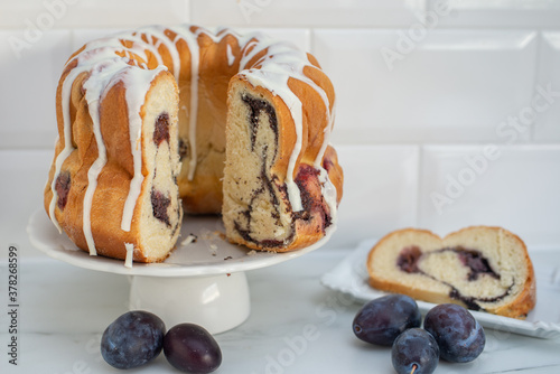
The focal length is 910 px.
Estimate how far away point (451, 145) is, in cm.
88.8
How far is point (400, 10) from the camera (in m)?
0.850
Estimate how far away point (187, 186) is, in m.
0.793
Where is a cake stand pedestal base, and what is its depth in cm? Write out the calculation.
Position in the image: (194, 299)
Opposite edges: (130, 295), (249, 304)
Span in pixels = √((249 − 130)² + (304 − 295)²) = 119 px
Physical span ≈ 9.3 cm
Depth = focal length × physical span ÷ span in pixels = 910 × 9.3 ÷ 119 = 71.1 cm
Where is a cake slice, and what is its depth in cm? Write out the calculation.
Position in the image: (457, 269)
Opposite edges: (367, 258), (533, 280)
Span in pixels = √((533 − 367)² + (280 − 258)²) = 167 px
Physical span ≈ 14.2 cm
Depth = focal length × physical span ÷ span in pixels = 910 × 14.2 ÷ 167 = 77.4 cm
